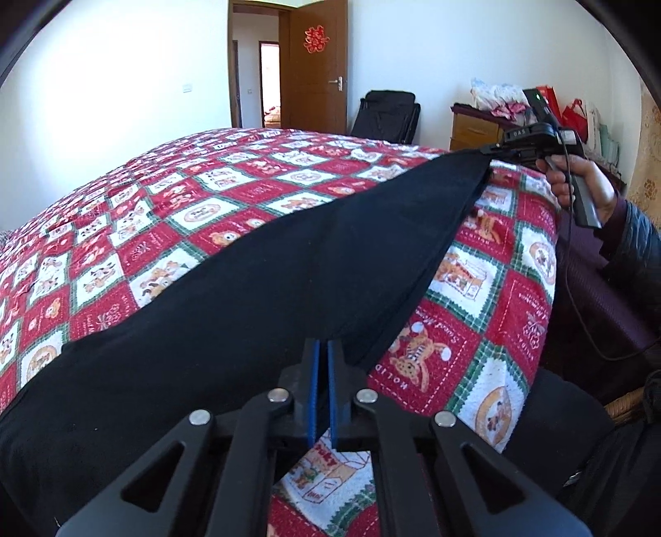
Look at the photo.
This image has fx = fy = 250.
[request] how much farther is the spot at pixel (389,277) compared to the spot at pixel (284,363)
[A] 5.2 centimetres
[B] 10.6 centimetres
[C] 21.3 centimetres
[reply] A
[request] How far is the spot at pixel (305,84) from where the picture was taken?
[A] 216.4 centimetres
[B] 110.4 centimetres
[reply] A
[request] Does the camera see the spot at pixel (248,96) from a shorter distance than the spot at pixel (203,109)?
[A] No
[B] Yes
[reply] A
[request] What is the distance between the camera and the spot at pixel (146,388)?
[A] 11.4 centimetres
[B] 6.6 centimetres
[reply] A
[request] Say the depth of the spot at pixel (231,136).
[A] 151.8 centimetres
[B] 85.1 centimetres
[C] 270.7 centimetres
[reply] B
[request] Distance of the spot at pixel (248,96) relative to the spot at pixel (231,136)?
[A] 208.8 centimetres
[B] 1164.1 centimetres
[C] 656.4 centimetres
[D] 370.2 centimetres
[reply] D
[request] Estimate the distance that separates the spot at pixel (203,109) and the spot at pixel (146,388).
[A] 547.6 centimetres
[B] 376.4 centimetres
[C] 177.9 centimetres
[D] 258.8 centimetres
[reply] D
